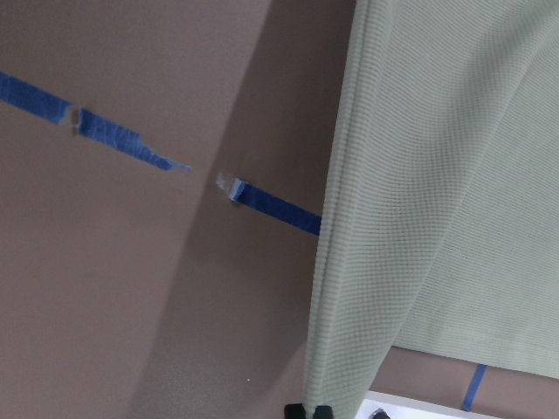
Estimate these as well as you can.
<question>Is point (x=543, y=248) nearer to the camera than point (x=431, y=82), or the other way round?</question>
<answer>Point (x=431, y=82).</answer>
<question>Is point (x=20, y=49) nearer to the camera than point (x=504, y=30), or the other way round?</question>
<answer>Point (x=20, y=49).</answer>
<question>Is point (x=505, y=76) nearer to the camera than point (x=208, y=99), or the other way round?</question>
<answer>Point (x=208, y=99).</answer>
